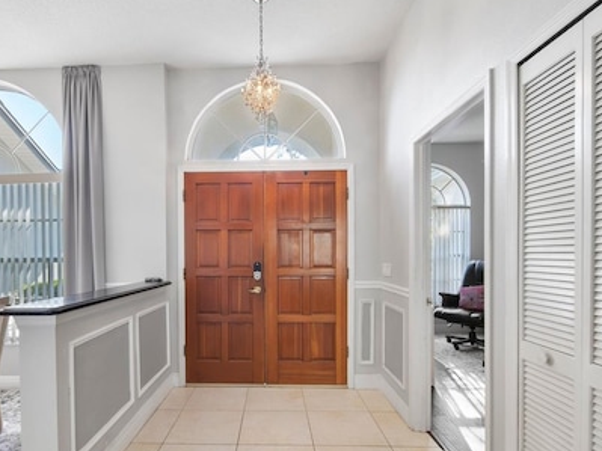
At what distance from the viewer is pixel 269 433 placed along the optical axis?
253cm

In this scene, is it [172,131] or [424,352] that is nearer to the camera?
[424,352]

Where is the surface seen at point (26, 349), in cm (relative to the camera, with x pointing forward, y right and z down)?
(157, -133, 60)

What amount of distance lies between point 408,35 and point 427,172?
1108 millimetres

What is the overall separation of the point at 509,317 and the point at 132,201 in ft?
10.8

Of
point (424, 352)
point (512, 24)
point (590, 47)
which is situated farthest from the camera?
point (424, 352)

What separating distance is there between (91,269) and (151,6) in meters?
2.33

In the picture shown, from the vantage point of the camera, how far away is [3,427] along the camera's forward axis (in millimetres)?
2371

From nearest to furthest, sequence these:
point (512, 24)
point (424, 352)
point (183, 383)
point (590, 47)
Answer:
point (590, 47)
point (512, 24)
point (424, 352)
point (183, 383)

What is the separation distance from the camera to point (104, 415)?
201 centimetres

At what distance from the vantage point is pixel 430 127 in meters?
2.66

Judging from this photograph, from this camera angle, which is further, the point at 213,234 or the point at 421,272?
the point at 213,234

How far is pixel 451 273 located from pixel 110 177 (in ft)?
17.4

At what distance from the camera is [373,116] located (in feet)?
12.9

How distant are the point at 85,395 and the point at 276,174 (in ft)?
8.40

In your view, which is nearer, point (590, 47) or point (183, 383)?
point (590, 47)

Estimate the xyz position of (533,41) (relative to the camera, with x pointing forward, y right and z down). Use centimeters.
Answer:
(166, 91, -72)

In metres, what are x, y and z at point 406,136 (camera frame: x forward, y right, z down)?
(3.12, 0.81, -0.69)

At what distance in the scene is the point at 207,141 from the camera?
3.84m

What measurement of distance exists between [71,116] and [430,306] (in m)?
3.77

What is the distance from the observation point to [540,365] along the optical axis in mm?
1550

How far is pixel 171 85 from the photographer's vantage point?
12.5 feet

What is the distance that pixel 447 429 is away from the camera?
9.07 feet
